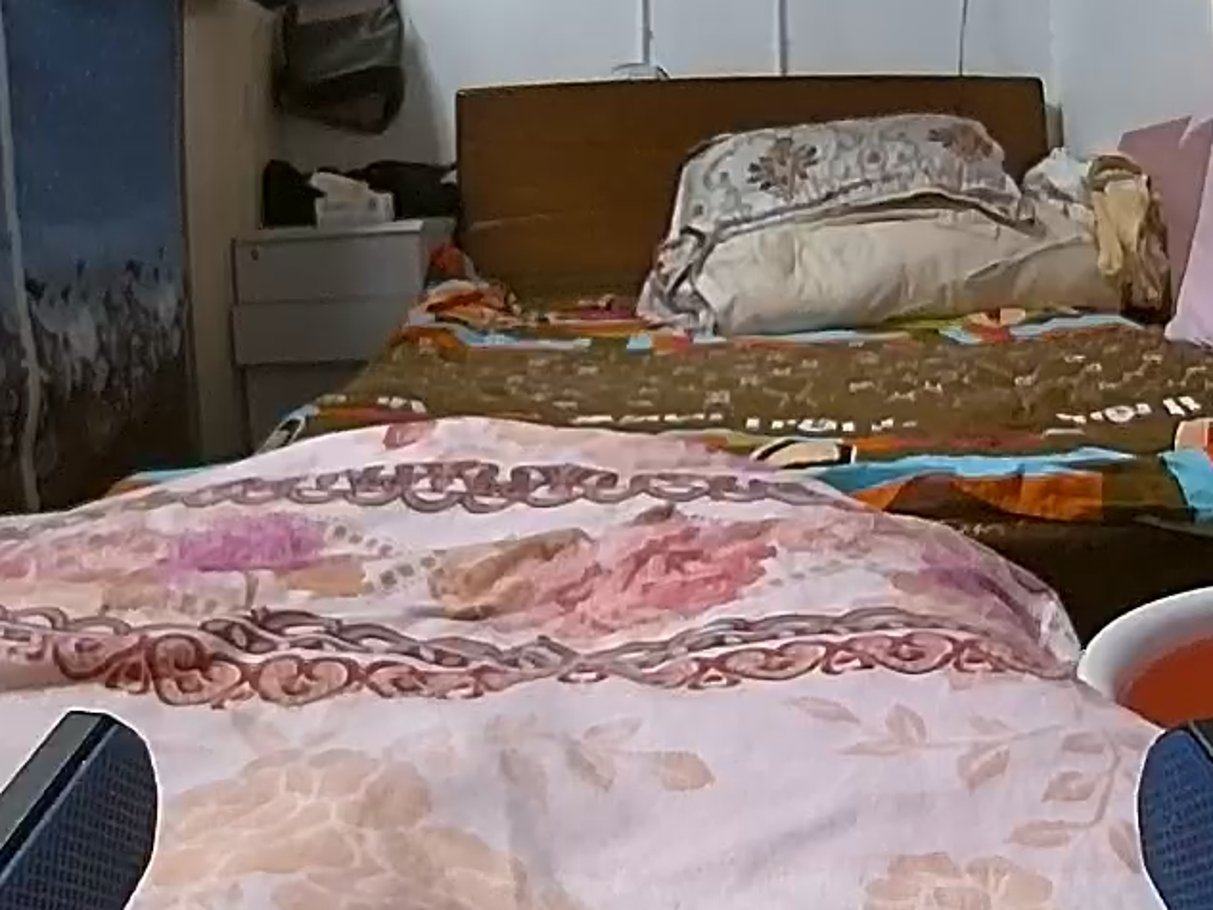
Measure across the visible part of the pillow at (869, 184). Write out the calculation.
Physical size ~ 72.0 cm
Edge pixels: (660, 252), (994, 145)
Apparent size = sqrt((994 - 660)**2 + (252 - 145)**2) = 351 px
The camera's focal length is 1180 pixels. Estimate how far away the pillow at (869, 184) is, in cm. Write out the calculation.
Distance from the camera = focal length * physical size / apparent size = 1180 * 72.0 / 351 = 242.1 cm
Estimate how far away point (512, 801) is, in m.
0.226
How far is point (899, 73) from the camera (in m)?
2.769
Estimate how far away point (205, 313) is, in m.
2.204
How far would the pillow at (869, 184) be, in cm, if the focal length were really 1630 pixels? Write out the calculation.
Distance from the camera = focal length * physical size / apparent size = 1630 * 72.0 / 351 = 334.4 cm
